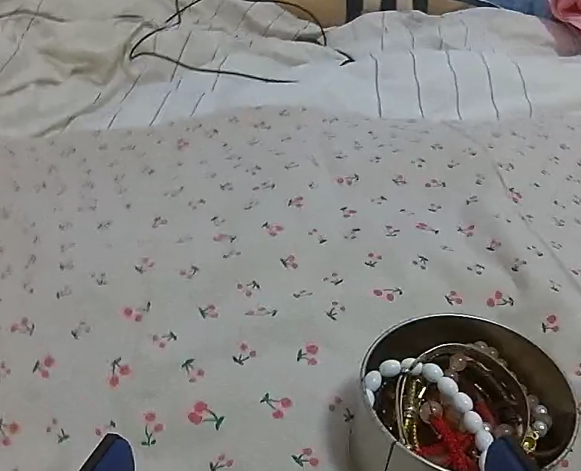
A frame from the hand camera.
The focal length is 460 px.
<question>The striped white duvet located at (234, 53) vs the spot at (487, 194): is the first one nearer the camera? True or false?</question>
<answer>False.</answer>
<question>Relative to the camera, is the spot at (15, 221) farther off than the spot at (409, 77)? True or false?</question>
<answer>False.</answer>
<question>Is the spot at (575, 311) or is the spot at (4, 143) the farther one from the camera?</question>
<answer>The spot at (4, 143).</answer>
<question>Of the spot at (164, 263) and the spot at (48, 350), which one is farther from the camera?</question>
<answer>The spot at (164, 263).</answer>
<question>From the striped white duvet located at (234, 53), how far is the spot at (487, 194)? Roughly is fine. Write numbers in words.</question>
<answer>Fifty centimetres.</answer>
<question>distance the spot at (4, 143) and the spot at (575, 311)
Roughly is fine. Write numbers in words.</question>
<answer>Sixty-two centimetres.</answer>
